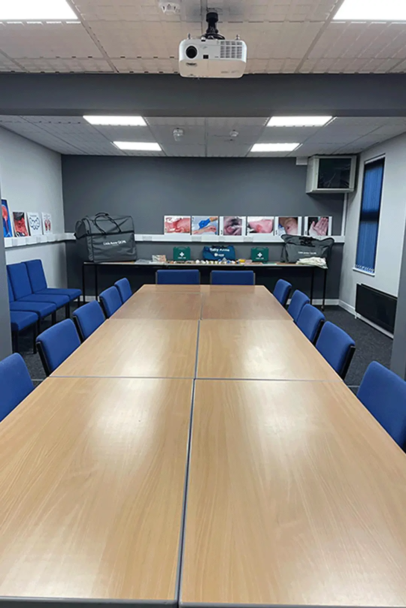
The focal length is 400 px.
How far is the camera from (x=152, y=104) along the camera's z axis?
338 centimetres

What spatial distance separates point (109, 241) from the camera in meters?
6.88

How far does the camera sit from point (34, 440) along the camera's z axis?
1395 millimetres

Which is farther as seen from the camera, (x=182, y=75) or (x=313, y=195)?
(x=313, y=195)

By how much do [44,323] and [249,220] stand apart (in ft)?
12.8

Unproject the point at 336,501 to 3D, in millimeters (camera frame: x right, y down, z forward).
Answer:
(361, 536, 1095)

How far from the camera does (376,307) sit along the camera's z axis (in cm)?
565

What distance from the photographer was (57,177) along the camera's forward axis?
6.92m

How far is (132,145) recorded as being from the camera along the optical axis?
20.2 feet

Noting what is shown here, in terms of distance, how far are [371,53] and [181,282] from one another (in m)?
3.28

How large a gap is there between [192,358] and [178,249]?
513 centimetres

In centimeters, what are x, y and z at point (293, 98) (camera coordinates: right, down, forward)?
(75, -171, 336)

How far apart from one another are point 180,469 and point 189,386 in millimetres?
645

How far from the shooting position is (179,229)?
7344 millimetres

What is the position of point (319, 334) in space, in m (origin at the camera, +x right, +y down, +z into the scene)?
(0.81, 0.22, 2.82)

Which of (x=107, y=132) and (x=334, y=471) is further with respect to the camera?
(x=107, y=132)

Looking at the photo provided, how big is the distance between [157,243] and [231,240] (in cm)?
136

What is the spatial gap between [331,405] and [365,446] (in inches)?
12.2

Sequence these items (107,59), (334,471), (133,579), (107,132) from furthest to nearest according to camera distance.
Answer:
1. (107,132)
2. (107,59)
3. (334,471)
4. (133,579)

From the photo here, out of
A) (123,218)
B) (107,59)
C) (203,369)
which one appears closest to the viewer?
(203,369)

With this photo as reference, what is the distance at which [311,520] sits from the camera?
103cm

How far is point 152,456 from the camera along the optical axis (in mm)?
1300

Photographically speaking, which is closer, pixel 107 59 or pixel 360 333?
pixel 107 59
